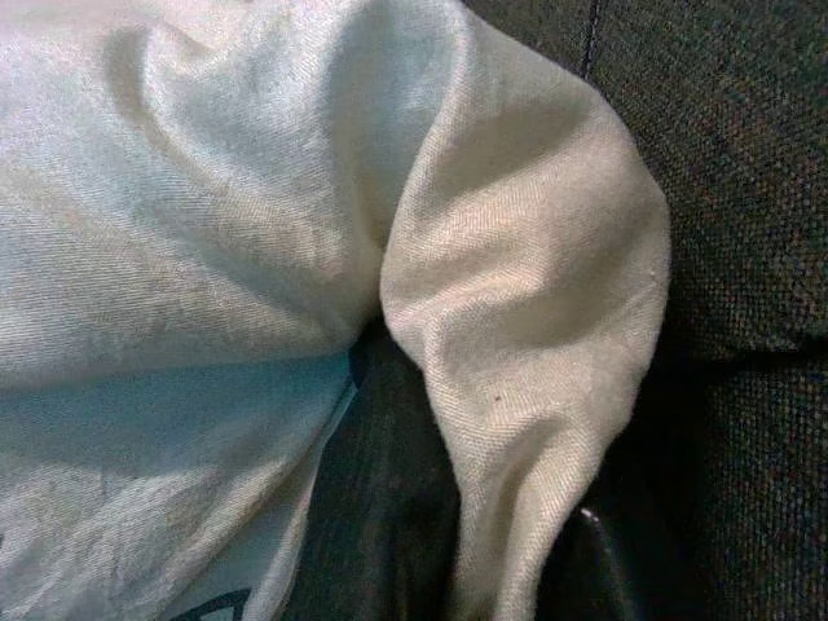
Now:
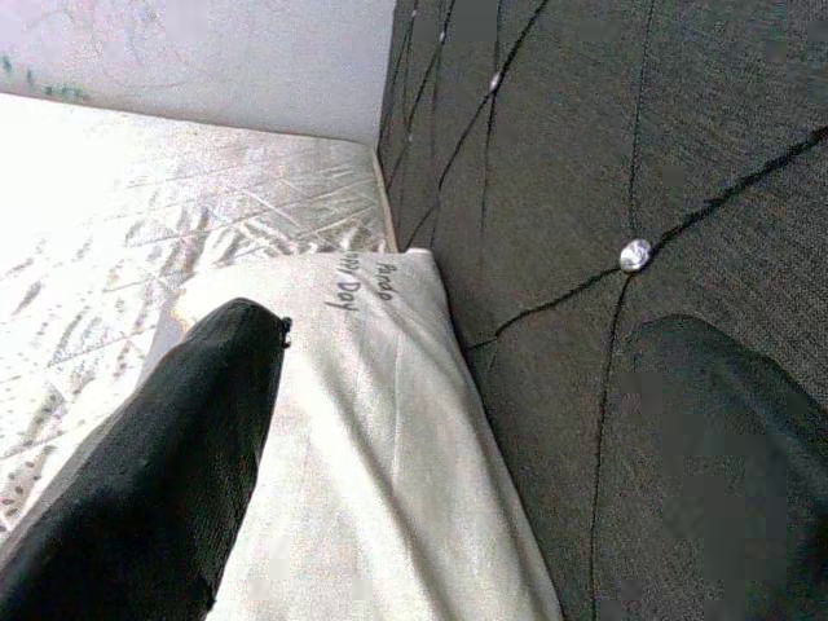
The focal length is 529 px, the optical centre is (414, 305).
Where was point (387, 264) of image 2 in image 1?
out of view
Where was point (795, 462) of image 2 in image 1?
on the gripper
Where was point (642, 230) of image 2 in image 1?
out of view
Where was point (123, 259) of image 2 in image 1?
out of view
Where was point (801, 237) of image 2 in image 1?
out of view
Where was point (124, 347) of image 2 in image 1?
out of view
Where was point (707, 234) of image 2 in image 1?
out of view
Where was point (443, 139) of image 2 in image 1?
out of view
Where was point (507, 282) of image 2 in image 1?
out of view
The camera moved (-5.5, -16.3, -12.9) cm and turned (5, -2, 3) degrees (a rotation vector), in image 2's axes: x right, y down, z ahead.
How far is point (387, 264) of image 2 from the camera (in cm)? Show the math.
Same point in image 1: out of view, so can't triangulate
Depth by eye ≈ 57.1 cm
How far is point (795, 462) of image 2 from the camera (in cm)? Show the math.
Same point in image 1: it moves with the camera, so can't triangulate
Depth by eye ≈ 6.1 cm
